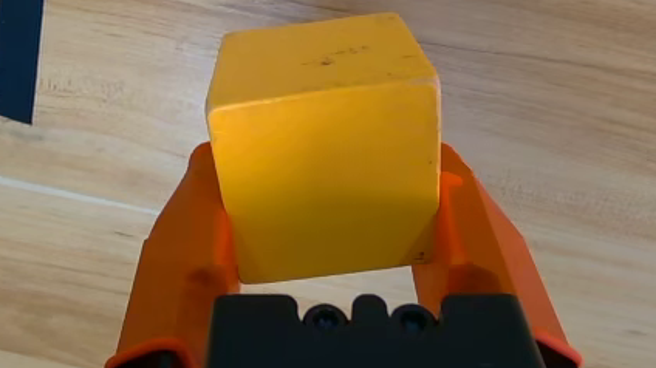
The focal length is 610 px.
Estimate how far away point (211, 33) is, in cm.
25.0
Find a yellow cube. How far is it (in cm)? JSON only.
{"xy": [322, 109], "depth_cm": 11.1}
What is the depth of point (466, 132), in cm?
25.3
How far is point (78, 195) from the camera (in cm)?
27.3
